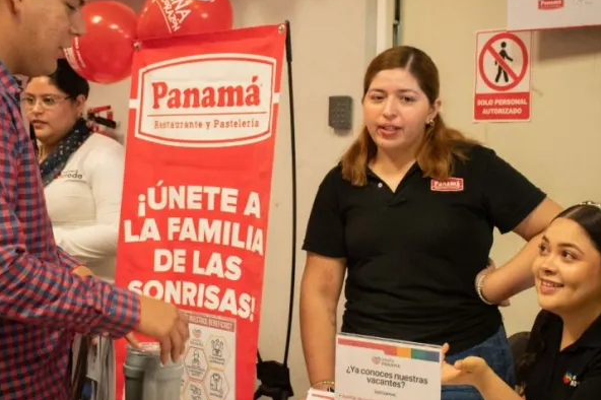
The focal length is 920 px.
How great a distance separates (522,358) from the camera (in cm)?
191

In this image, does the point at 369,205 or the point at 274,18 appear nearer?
the point at 369,205

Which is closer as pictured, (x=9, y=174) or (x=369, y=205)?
(x=9, y=174)

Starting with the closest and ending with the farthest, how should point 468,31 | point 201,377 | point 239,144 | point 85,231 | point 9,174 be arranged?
1. point 9,174
2. point 201,377
3. point 239,144
4. point 85,231
5. point 468,31

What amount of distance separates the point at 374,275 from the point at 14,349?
947 mm

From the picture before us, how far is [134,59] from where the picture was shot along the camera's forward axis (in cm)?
212

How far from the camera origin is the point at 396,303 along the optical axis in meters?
2.05

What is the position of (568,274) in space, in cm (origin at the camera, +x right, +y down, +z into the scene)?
(51, 14, 174)

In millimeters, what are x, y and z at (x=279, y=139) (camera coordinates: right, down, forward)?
(-85, -247, 3770)

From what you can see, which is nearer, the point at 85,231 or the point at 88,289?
the point at 88,289

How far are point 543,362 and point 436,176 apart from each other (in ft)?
1.62

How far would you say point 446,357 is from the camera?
2.03 metres

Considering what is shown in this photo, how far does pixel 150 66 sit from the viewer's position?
2.08 m

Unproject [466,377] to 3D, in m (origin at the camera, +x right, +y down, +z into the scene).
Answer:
(0.27, 0.29, 1.49)

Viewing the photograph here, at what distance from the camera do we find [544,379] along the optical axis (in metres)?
1.79

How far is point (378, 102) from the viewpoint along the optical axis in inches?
83.6

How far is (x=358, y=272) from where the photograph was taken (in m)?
2.12

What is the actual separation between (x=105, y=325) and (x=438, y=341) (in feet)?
3.14

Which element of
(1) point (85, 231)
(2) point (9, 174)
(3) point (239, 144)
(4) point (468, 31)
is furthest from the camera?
(4) point (468, 31)

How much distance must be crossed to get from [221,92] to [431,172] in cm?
52

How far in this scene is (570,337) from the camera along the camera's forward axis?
5.84 ft

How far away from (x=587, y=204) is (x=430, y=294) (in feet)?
1.32

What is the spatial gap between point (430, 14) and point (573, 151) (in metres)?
0.75
